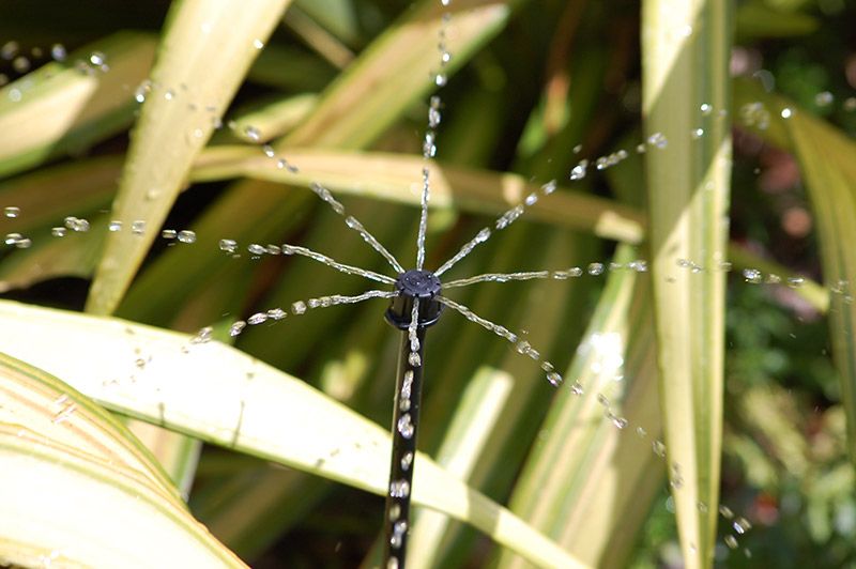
Say the depth of the sprinkler nozzle.
(A) 13.6 cm
(B) 50.1 cm
(C) 32.4 cm
(D) 21.0 cm
(B) 50.1 cm
How much jaw opening does the sprinkler nozzle require?
1.8 cm.
